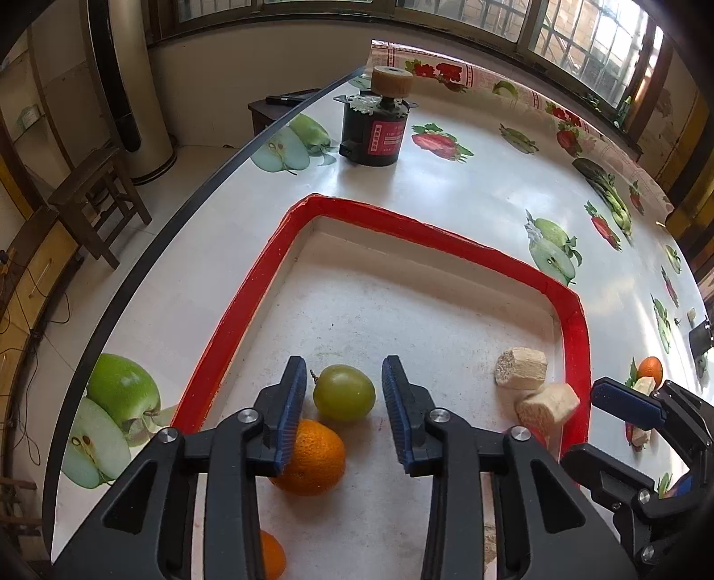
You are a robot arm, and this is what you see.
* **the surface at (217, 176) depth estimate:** 19.1cm
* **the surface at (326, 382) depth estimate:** 11.2cm
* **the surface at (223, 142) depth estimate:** 149.5cm
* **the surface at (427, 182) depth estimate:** 23.0cm
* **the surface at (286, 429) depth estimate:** 7.9cm
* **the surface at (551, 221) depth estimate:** 22.6cm
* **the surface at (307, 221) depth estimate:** 16.7cm
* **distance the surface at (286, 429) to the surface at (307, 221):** 12.4cm
